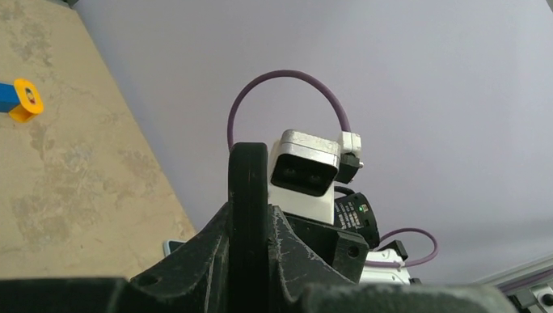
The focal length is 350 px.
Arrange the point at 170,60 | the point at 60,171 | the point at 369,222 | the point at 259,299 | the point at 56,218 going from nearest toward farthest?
the point at 259,299 → the point at 369,222 → the point at 56,218 → the point at 60,171 → the point at 170,60

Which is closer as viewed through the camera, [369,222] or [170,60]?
[369,222]

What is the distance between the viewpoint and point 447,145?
29.69 inches

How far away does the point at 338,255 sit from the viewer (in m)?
0.23

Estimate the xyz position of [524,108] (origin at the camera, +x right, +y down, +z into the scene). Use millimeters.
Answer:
(515, -99, 721)

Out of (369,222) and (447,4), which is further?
(447,4)

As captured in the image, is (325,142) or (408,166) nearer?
(325,142)

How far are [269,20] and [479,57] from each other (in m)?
0.46

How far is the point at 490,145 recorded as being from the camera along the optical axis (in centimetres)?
73.8

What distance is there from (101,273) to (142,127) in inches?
16.26

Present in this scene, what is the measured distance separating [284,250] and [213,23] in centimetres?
80.1

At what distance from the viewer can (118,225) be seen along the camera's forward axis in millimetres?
630

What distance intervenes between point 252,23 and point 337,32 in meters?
0.19

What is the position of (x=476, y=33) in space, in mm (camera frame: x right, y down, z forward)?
(418, -257, 724)

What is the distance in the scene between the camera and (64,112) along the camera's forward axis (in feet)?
2.08

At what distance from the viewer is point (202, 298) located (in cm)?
6.9

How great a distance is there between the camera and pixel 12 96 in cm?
51.1

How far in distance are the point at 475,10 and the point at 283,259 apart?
2.703ft

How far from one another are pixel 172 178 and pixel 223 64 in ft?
1.00

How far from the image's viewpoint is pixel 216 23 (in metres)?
0.80

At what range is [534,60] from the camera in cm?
71.1

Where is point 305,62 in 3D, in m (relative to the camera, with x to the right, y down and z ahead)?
(0.064, -0.211, 0.782)

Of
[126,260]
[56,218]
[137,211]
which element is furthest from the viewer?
[137,211]
